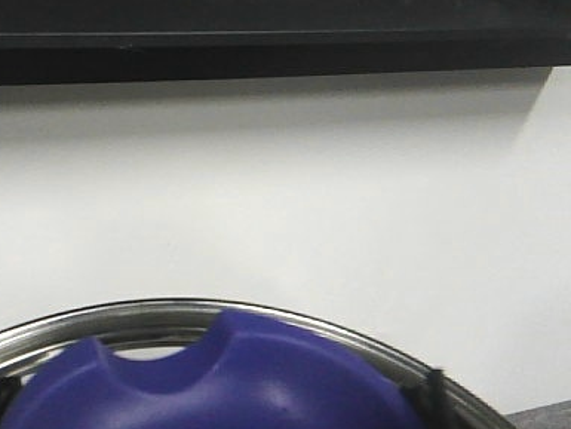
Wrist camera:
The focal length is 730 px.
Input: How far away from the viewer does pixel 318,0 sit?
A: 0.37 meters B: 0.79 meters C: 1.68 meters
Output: A
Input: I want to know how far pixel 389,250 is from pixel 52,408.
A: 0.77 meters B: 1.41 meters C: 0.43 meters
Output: C
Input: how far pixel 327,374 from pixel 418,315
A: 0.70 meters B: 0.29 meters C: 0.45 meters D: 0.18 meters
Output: C
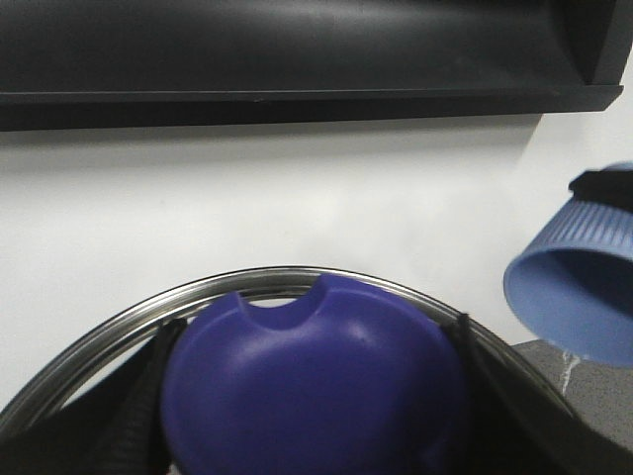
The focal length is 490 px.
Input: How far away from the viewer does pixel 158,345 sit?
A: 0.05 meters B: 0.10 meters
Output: B
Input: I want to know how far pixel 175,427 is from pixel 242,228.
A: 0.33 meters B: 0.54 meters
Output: A
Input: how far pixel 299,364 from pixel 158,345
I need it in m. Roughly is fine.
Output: 0.03 meters
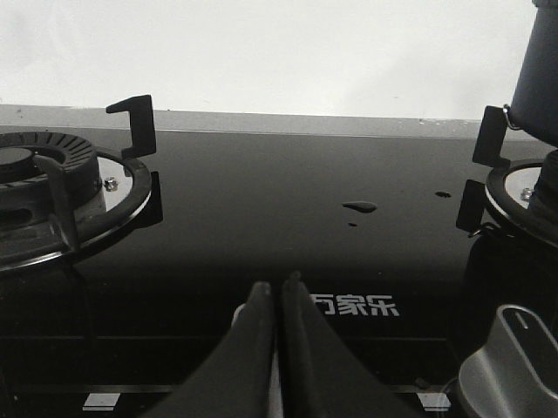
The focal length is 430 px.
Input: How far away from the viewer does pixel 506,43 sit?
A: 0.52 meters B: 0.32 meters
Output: A
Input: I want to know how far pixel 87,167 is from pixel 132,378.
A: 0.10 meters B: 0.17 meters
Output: B
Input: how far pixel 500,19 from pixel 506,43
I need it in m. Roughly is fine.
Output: 0.03 meters
